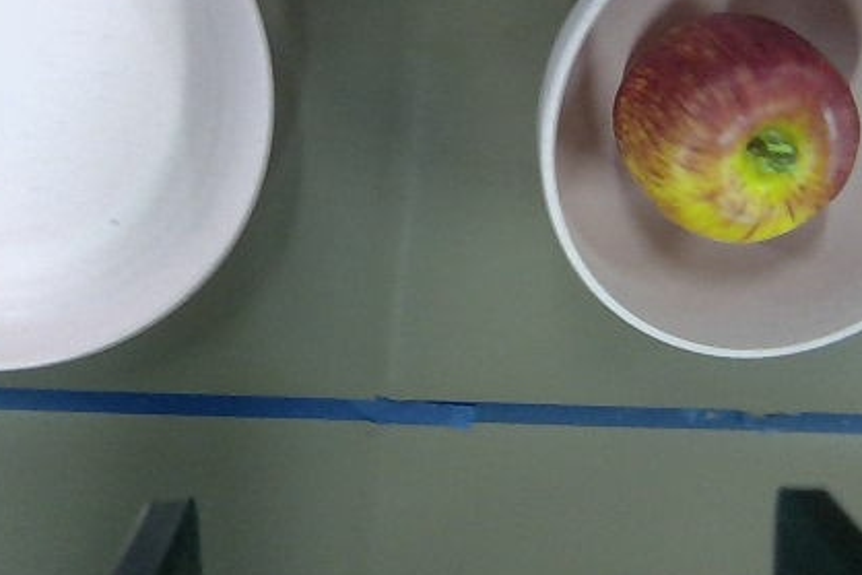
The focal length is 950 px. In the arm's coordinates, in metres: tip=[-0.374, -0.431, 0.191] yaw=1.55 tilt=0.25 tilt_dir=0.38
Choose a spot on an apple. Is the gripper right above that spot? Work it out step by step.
Apple: at (737, 120)
Going straight down, the gripper lands at: (384, 156)
Gap right in the image ≈ 0.099 m
Gap up in the image ≈ 0.030 m
Image right, in the arm's axes = (cos(yaw), sin(yaw)) = (cos(1.55), sin(1.55)) = (0.021, 1.000)
Image up, in the arm's axes = (-sin(yaw), cos(yaw)) = (-1.000, 0.021)
Move = gap right · image right + gap up · image up = 0.099 · (0.021, 1.000) + 0.030 · (-1.000, 0.021) = (-0.028, 0.100) m
New position = tip + move = (-0.374, -0.431) + (-0.028, 0.100) = (-0.402, -0.331) m
Length of the move = √((-0.028)² + 0.100²) = 0.104 m
Lined up (within 0.02 m)? 0.104 ≥ 0.02, so no
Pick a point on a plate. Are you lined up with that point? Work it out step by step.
Plate: at (9, 69)
Going straight down, the gripper lands at: (384, 156)
Gap right in the image ≈ -0.126 m
Gap up in the image ≈ 0.038 m
Image right, in the arm's axes = (cos(yaw), sin(yaw)) = (cos(1.55), sin(1.55)) = (0.021, 1.000)
Image up, in the arm's axes = (-sin(yaw), cos(yaw)) = (-1.000, 0.021)
Move = gap right · image right + gap up · image up = -0.126 · (0.021, 1.000) + 0.038 · (-1.000, 0.021) = (-0.041, -0.125) m
New position = tip + move = (-0.374, -0.431) + (-0.041, -0.125) = (-0.415, -0.556) m
Length of the move = √((-0.041)² + (-0.125)²) = 0.132 m
Lined up (within 0.02 m)? 0.132 ≥ 0.02, so no
